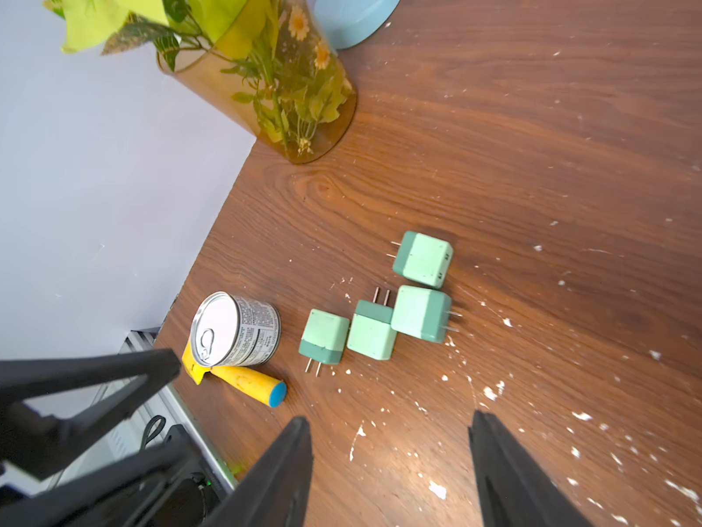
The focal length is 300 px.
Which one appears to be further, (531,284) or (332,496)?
(332,496)

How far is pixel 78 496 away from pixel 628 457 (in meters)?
0.30

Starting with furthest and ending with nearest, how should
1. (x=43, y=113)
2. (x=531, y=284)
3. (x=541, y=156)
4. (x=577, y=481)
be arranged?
(x=43, y=113), (x=541, y=156), (x=531, y=284), (x=577, y=481)

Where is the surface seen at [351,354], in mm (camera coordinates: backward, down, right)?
(-322, 92, 3)

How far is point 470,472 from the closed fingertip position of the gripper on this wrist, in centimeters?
19.5

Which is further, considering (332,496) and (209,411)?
(209,411)

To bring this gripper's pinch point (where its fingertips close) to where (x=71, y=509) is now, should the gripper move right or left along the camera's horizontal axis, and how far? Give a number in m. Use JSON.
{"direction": "left", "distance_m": 0.102}

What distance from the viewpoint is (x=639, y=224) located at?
21.6 centimetres

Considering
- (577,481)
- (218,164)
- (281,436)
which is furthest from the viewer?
(218,164)

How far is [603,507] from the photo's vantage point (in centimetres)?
18.3

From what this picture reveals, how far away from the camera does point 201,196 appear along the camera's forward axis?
21.41 inches

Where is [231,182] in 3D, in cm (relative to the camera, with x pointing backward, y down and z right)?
(-57.1, -14.0, -21.6)

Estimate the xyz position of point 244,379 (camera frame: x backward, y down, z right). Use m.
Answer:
(-0.352, 0.124, -0.120)

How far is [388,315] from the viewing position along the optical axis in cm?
28.4

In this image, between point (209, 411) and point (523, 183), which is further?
point (209, 411)

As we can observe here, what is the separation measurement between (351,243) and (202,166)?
32.6cm

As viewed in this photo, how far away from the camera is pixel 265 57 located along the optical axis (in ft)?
1.09

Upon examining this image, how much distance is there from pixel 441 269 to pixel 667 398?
180 millimetres

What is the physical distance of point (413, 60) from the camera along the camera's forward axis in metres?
0.41

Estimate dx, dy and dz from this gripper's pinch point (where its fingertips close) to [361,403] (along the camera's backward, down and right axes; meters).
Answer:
(-0.205, 0.082, 0.002)

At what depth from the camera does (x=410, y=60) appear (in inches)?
16.16

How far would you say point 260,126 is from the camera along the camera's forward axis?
1.308 ft

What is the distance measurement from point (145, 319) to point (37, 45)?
1.221ft

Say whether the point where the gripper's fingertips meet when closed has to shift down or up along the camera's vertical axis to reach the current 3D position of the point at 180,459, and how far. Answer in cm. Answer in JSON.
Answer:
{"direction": "down", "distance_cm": 2.8}

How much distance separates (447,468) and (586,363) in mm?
137

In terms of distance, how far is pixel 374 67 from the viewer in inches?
17.55

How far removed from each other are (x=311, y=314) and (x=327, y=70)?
11.46 inches
